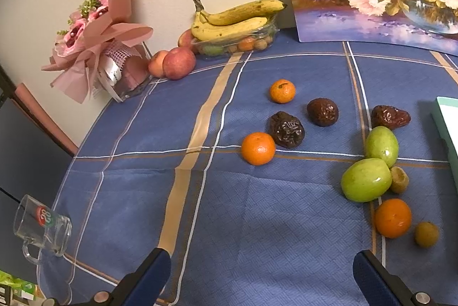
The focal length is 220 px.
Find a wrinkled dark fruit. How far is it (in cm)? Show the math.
Pixel: (287, 130)
Endpoints: (278, 145), (292, 115)
Apparent size = √((292 - 278)² + (145 - 115)²) = 33 px
Actual size ≈ 3.8 cm
Distance = focal length · actual size / apparent size = 220 · 3.8 / 33 = 25.3 cm
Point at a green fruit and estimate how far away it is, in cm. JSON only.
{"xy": [366, 179], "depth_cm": 17.7}
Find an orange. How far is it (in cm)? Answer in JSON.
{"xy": [392, 220], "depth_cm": 15.9}
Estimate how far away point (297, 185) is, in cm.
22.5
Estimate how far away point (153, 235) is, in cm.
23.8
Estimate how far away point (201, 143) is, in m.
0.291
